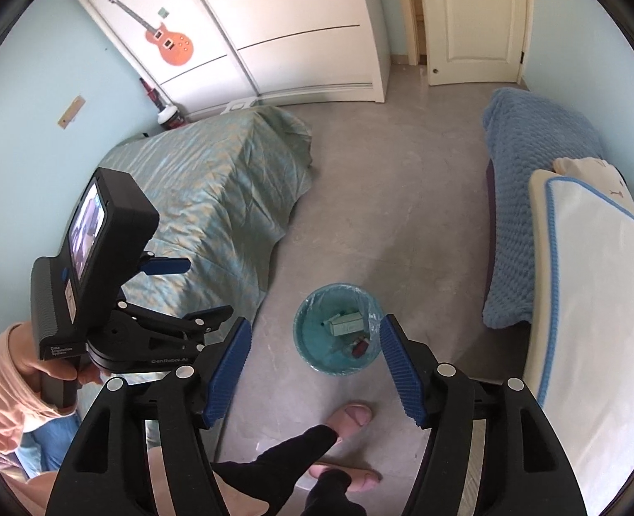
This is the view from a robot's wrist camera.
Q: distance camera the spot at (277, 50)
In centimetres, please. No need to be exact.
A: 107 centimetres
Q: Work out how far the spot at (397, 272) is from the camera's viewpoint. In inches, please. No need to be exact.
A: 35 inches
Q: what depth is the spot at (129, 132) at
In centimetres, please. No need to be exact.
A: 134 centimetres
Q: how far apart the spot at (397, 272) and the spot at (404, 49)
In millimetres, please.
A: 1546 millimetres
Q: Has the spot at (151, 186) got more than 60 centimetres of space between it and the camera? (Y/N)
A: Y
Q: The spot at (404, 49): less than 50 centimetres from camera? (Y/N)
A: N
